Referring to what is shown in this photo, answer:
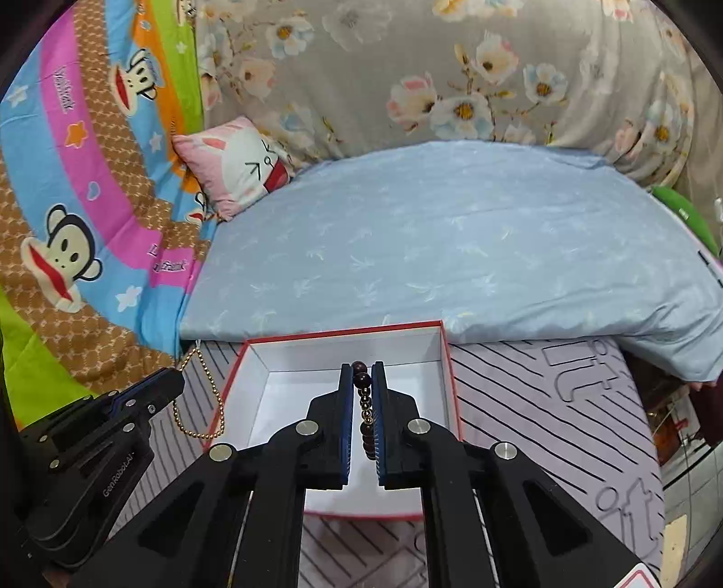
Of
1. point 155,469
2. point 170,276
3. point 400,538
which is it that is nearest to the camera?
point 400,538

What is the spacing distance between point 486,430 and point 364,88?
976mm

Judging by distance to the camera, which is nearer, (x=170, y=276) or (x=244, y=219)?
(x=170, y=276)

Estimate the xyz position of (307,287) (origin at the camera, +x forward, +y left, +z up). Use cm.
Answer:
(41.6, 8.3, 2.5)

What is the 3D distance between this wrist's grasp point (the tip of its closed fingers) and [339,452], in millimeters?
62

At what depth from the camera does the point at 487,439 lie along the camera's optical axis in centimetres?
22.7

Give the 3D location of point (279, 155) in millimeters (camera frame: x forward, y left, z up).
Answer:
(920, 315, 562)

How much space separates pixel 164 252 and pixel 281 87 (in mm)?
687

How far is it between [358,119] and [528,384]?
945 millimetres

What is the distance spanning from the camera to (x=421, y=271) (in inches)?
15.36

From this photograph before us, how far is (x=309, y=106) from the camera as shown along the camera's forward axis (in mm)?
791

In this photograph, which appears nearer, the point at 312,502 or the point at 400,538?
the point at 400,538

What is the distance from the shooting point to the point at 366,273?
0.414m

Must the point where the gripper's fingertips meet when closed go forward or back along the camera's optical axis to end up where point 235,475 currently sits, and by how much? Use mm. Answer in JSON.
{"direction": "back", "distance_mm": 74}

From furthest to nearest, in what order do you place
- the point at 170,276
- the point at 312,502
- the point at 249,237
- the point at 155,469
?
1. the point at 249,237
2. the point at 170,276
3. the point at 155,469
4. the point at 312,502

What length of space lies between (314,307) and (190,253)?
377 mm

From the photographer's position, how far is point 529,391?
0.250 m

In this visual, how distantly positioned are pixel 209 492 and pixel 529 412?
0.286 metres

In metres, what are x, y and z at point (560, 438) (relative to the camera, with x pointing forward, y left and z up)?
(0.200, -0.194, -0.131)

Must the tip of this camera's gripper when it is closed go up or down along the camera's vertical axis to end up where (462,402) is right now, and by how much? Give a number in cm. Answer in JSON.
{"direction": "down", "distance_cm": 6.5}

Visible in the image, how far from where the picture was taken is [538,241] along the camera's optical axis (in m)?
0.394

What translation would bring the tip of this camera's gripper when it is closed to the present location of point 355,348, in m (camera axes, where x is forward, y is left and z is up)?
(0.169, 0.009, -0.011)

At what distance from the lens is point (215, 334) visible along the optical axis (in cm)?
39.5

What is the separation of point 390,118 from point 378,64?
211 mm

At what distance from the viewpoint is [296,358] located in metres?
0.309

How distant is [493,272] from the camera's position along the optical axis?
14.13 inches
